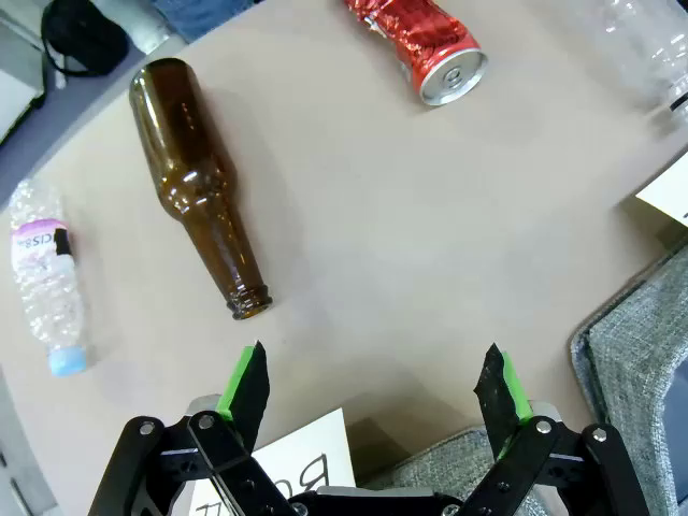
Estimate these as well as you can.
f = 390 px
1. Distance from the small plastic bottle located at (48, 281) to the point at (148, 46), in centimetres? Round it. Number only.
133
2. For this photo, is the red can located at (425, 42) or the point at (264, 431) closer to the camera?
red can located at (425, 42)
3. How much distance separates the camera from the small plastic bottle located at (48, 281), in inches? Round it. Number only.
10
